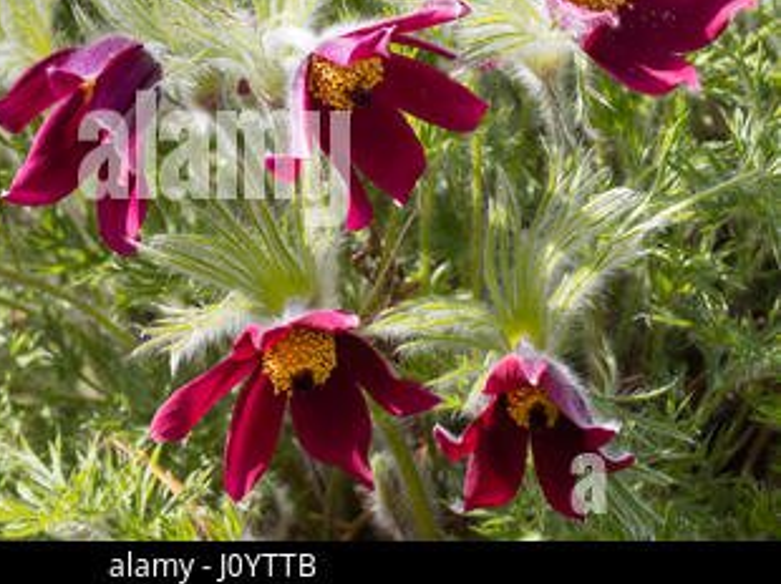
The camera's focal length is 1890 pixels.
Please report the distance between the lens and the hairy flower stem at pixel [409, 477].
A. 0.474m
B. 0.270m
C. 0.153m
A
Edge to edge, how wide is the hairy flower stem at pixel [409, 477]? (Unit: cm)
0.4cm
